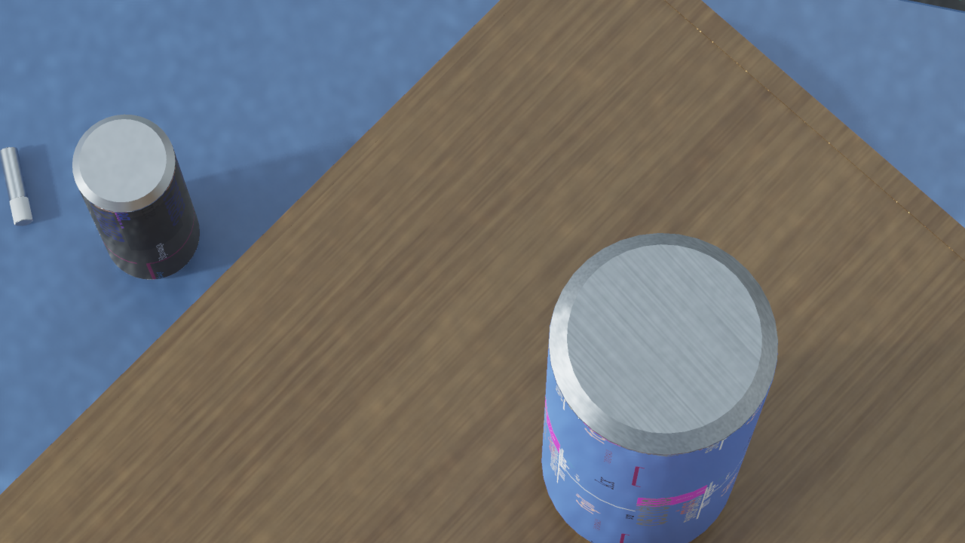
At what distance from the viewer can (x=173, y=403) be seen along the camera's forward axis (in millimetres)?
795

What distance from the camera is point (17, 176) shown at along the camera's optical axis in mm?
1605

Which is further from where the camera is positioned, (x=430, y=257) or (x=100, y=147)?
(x=100, y=147)

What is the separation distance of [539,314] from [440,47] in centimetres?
84.6

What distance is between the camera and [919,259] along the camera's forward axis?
2.643 feet

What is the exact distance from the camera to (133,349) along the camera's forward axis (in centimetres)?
158.7

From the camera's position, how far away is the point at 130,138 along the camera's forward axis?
4.854 ft

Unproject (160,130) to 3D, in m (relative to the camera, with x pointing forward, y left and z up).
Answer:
(1.484, 0.166, 0.073)

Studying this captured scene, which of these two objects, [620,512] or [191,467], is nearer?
[620,512]

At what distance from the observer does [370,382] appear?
2.614 feet

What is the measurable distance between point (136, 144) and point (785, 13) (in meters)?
0.395

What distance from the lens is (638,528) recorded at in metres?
0.742

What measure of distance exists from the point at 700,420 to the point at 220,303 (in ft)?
0.636

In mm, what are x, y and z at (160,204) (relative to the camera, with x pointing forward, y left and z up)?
(1485, 166, 35)

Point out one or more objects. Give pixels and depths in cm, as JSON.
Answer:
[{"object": "can", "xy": [136, 196], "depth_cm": 147.1}]

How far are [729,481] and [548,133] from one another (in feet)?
0.436

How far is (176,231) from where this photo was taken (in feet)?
5.047

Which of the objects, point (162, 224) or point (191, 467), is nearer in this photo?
point (191, 467)
